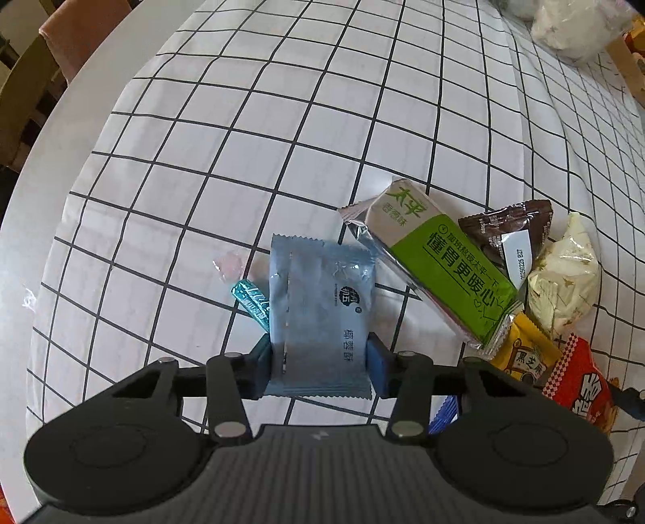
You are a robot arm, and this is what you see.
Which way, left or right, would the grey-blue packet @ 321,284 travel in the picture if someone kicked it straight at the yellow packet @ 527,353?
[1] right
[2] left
1
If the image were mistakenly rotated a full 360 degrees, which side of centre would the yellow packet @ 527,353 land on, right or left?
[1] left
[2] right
2
